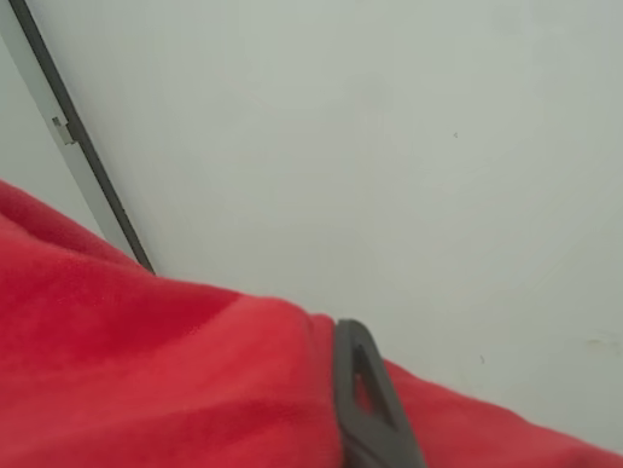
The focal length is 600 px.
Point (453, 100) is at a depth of 52.5cm.
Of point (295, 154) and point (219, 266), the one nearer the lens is point (295, 154).
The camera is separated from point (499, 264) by 56.6cm.
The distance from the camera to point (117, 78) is 81.9cm.
